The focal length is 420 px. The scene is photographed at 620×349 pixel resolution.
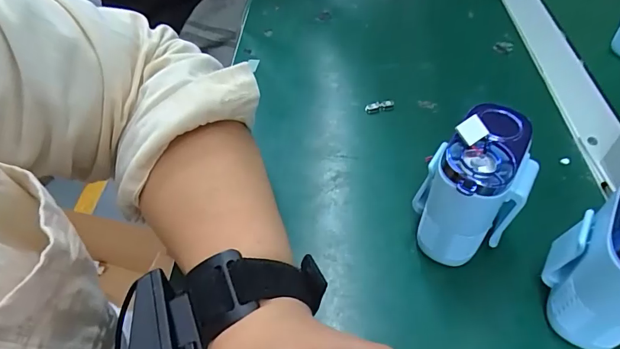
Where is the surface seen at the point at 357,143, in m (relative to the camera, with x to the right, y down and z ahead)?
(0.038, -0.025, 0.337)

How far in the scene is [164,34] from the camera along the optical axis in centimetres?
29.9

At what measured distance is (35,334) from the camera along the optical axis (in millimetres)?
189

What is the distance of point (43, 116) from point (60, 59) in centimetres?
3.3

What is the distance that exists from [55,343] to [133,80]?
0.516ft

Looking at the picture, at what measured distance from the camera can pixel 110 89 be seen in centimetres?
25.3

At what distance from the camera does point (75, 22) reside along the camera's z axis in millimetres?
247

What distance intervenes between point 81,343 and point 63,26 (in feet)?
0.58

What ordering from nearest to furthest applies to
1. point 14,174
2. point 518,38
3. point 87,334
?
point 14,174 → point 87,334 → point 518,38

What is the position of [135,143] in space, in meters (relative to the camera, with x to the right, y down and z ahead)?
(-0.105, -0.019, 0.251)

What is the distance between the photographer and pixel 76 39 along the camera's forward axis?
24.0 centimetres

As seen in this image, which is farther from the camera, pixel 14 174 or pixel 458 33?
pixel 458 33

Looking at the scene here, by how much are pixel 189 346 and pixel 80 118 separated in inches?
5.73

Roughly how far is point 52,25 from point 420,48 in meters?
0.33

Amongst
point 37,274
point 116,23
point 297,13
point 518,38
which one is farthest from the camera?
point 297,13

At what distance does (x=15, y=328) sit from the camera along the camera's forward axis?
0.589 feet

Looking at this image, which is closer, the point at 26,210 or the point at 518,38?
the point at 26,210

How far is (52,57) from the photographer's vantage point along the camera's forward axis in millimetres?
227

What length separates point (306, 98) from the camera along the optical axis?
405 millimetres

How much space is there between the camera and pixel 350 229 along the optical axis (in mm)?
284

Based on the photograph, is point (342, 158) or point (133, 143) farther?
point (342, 158)

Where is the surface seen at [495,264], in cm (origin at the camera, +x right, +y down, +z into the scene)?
(11.6, 5.6, 26.0)
